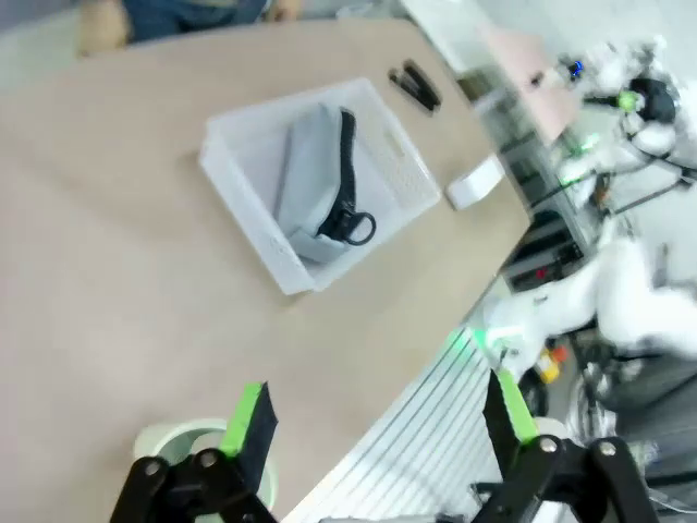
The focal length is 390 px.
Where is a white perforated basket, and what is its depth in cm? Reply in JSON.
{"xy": [386, 187], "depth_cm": 60.2}
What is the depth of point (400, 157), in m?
0.568
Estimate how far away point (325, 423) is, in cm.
44.9
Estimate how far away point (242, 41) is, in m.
0.514
